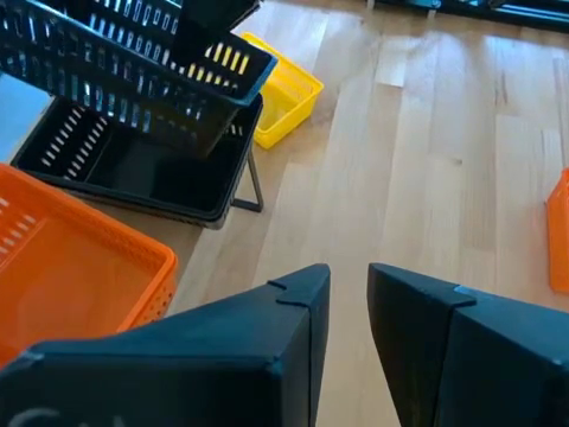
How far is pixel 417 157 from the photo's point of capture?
1.780 feet

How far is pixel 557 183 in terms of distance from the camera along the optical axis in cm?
46.9

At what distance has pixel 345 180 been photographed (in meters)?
0.526

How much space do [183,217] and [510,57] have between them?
0.657 meters

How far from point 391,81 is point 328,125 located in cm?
14.3

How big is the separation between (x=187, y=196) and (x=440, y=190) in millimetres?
350

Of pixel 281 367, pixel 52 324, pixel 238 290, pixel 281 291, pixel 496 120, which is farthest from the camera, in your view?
pixel 496 120

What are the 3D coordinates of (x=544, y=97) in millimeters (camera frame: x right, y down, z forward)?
(426, -190, 594)

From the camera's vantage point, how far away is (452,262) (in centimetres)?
46.1

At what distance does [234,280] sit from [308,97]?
265 mm

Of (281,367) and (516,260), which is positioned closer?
(281,367)

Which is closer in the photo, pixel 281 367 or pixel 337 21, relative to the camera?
pixel 281 367

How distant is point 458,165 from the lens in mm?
534

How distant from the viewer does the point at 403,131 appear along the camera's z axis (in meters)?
0.567

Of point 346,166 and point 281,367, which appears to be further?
point 346,166

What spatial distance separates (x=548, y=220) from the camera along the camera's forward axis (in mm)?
481

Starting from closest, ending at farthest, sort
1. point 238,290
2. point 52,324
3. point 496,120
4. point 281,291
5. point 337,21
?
point 281,291 < point 52,324 < point 238,290 < point 496,120 < point 337,21

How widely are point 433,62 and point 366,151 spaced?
0.232 metres

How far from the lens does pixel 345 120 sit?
0.580m

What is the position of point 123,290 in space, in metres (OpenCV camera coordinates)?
(-0.117, 0.056, 0.289)

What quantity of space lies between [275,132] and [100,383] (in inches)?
19.79

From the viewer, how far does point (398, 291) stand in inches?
3.14

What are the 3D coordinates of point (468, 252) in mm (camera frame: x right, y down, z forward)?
(233, 49, 467)
